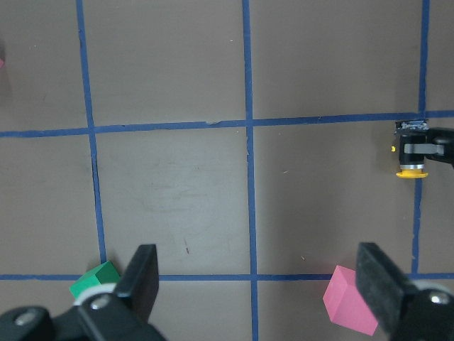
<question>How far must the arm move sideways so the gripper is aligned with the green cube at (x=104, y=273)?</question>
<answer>Left by 8 in</answer>
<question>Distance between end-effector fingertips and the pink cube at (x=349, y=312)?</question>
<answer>14 in</answer>
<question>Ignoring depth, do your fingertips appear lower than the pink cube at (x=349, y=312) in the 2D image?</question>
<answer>No</answer>
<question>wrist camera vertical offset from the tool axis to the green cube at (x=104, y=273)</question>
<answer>Down by 7 in</answer>
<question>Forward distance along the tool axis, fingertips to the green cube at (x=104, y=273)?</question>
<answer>12 in</answer>
